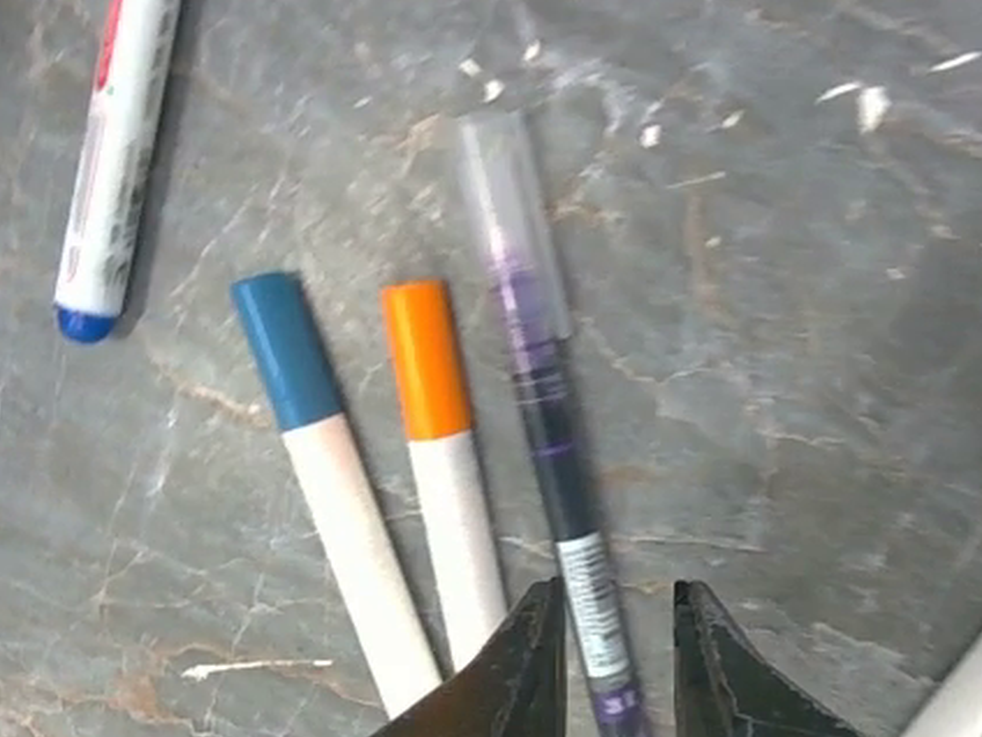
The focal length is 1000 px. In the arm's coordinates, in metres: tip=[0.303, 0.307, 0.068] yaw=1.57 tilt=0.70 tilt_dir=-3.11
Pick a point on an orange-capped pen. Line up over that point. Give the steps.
Orange-capped pen: at (415, 300)
Where the gripper would land: (631, 514)
Error right in the picture ≈ -0.041 m
Error up in the picture ≈ 0.044 m
Picture right, in the arm's axes = (cos(yaw), sin(yaw)) = (cos(1.57), sin(1.57)) = (0.001, 1.000)
Picture up, in the arm's axes = (-sin(yaw), cos(yaw)) = (-1.000, 0.001)
Move = error right × picture right + error up × picture up = -0.041 × (0.001, 1.000) + 0.044 × (-1.000, 0.001) = (-0.044, -0.041) m
New position = tip + move = (0.303, 0.307) + (-0.044, -0.041) = (0.259, 0.266) m
Distance to move = √((-0.044)² + (-0.041)²) = 0.060 m
Lined up before moving (within 0.02 m)? 0.060 ≥ 0.02, so no
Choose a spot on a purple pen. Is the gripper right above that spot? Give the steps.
Purple pen: at (496, 154)
Where the gripper would land: (631, 514)
Error right in the picture ≈ -0.025 m
Error up in the picture ≈ 0.071 m
Picture right, in the arm's axes = (cos(yaw), sin(yaw)) = (cos(1.57), sin(1.57)) = (0.001, 1.000)
Picture up, in the arm's axes = (-sin(yaw), cos(yaw)) = (-1.000, 0.001)
Move = error right × picture right + error up × picture up = -0.025 × (0.001, 1.000) + 0.071 × (-1.000, 0.001) = (-0.071, -0.025) m
New position = tip + move = (0.303, 0.307) + (-0.071, -0.025) = (0.232, 0.282) m
Distance to move = √((-0.071)² + (-0.025)²) = 0.075 m
Lined up (within 0.02 m)? 0.075 ≥ 0.02, so no
